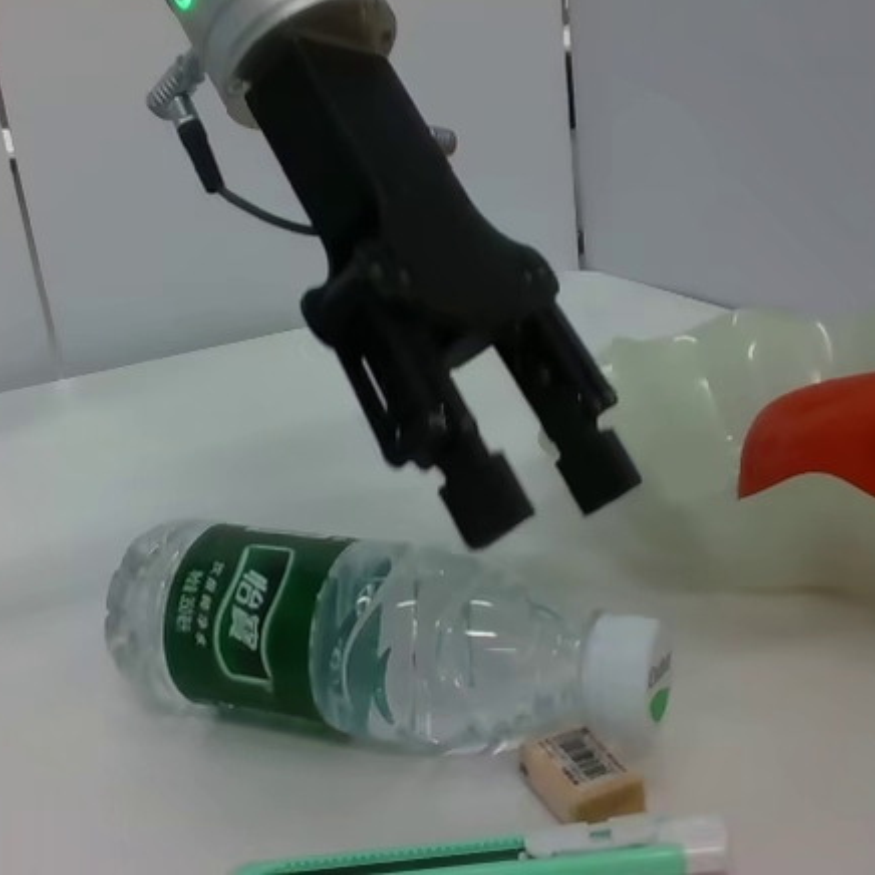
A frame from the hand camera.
**Question:** Looking at the bottle near x=356, y=635, how wide is it?
(A) 2.4 inches
(B) 1.3 inches
(C) 4.4 inches
(D) 0.7 inches
**Answer:** A

**Question:** From the bottle near x=356, y=635, how far is the eraser near x=582, y=769?
(A) 1.7 inches
(B) 2.9 inches
**Answer:** B

**Question:** In this image, is the eraser near x=582, y=769 narrower than 0.5 inches?
(A) Yes
(B) No
**Answer:** B

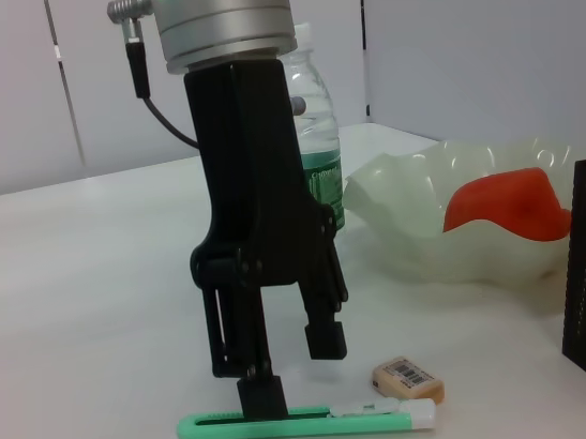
**Question:** From the art knife near x=303, y=422, how far is the eraser near x=407, y=378?
(A) 4.2 inches
(B) 2.3 inches
**Answer:** B

